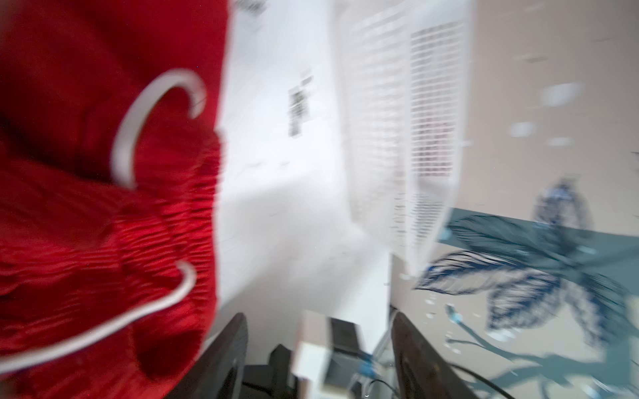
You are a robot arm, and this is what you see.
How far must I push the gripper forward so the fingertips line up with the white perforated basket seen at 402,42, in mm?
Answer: about 175 millimetres
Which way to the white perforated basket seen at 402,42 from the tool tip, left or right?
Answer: right
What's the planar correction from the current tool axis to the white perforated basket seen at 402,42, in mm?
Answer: right 79 millimetres, up 112 millimetres
